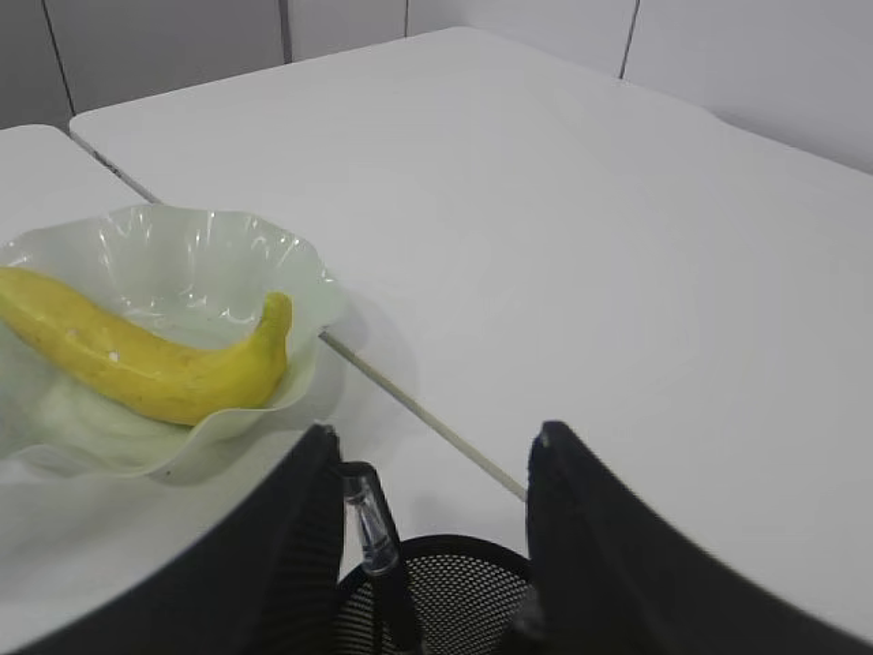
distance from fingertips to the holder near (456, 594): 12.1 cm.
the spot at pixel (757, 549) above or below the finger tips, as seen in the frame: Below.
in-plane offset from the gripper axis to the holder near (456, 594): 0.8 cm right, then 10.5 cm down.
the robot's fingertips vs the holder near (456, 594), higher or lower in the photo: Higher.
